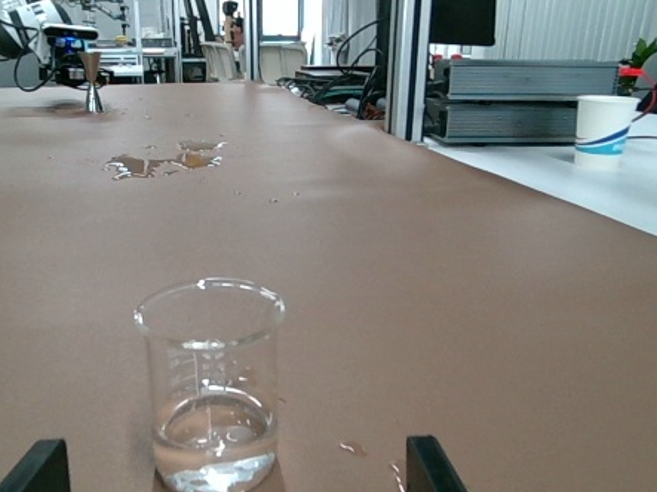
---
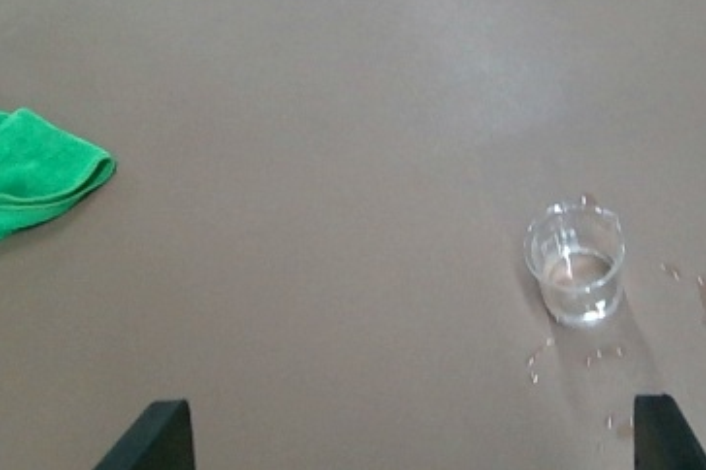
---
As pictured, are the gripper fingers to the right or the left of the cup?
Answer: Left.
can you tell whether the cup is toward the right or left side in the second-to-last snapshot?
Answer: Left.
